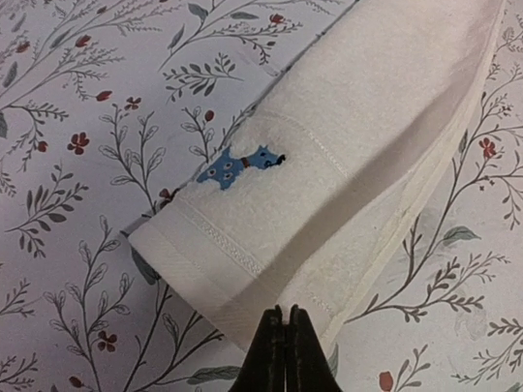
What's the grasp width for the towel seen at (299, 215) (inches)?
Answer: 4.5 in.
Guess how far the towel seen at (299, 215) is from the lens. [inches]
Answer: 6.3 in.
